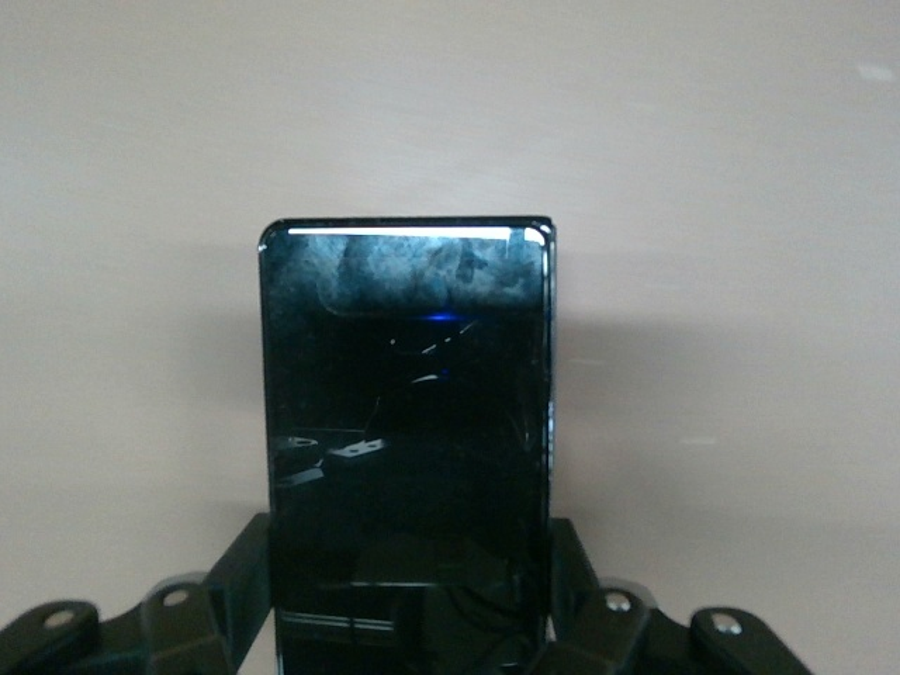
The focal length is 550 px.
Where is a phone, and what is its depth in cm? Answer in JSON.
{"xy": [408, 326], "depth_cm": 12.5}
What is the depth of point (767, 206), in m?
0.16
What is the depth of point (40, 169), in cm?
17.3
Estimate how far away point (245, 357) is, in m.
0.18
